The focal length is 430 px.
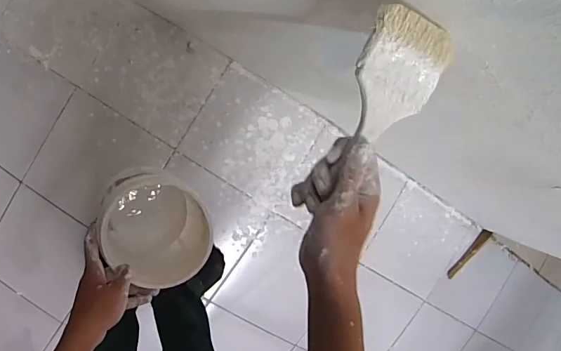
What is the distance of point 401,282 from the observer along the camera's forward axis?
3.977 ft

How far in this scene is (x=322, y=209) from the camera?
35.6 centimetres

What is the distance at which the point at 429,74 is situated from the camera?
343mm

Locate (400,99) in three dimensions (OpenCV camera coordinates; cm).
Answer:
(10.2, -6.0, 34.8)

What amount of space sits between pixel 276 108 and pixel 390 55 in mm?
757

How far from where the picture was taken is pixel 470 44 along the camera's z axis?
1.115ft

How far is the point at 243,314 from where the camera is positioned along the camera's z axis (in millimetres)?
1134

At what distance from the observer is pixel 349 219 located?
1.128 ft

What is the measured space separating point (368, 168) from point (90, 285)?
0.324 metres

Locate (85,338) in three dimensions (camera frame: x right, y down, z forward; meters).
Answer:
(-0.196, 0.182, 0.405)

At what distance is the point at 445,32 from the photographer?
1.105 feet

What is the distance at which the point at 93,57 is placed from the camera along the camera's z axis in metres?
0.965

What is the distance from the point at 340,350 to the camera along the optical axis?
36.7 centimetres

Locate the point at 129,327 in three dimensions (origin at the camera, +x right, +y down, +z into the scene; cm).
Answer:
(-31.0, 34.1, 86.1)
